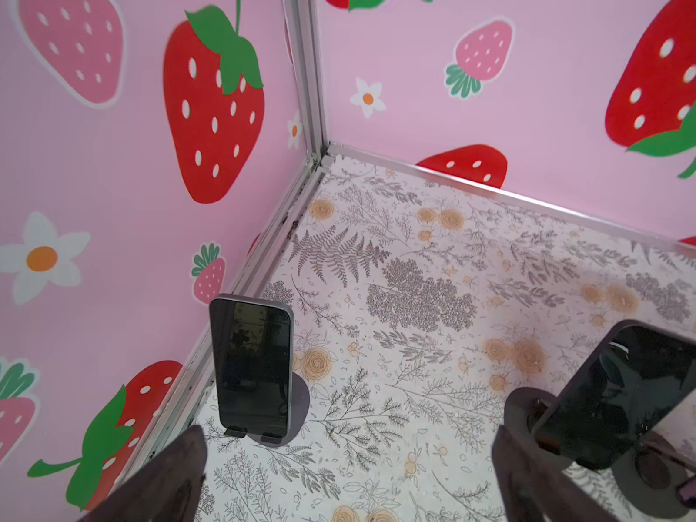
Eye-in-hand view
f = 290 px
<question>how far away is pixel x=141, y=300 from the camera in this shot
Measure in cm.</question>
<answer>Approx. 32.3 cm</answer>
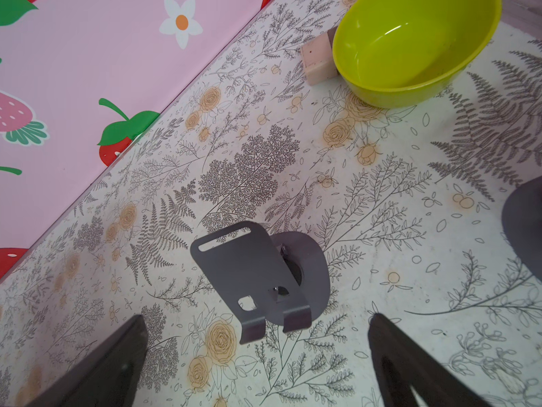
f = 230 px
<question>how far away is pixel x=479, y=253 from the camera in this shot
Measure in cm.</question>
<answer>Approx. 18.0 cm</answer>
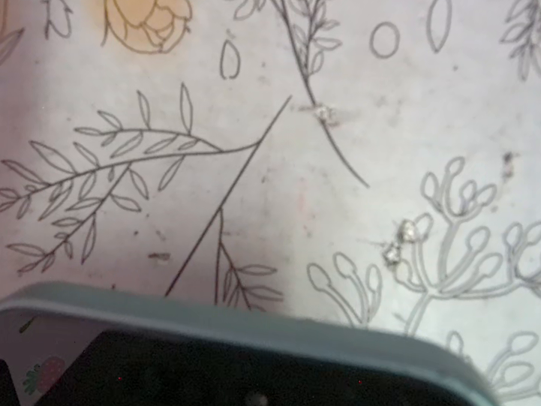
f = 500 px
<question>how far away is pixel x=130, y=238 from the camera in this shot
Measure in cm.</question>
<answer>Approx. 9.7 cm</answer>
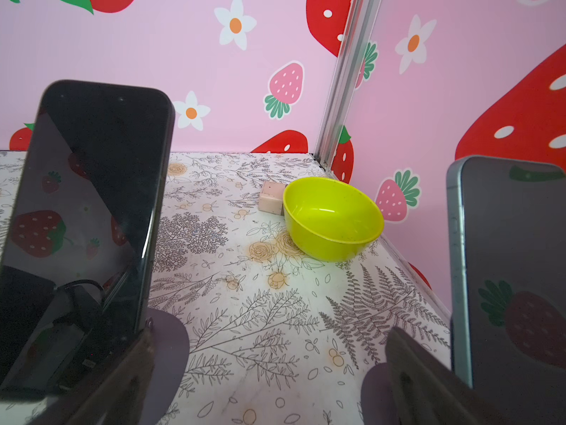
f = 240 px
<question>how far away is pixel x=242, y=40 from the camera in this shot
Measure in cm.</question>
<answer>Approx. 37.8 cm</answer>
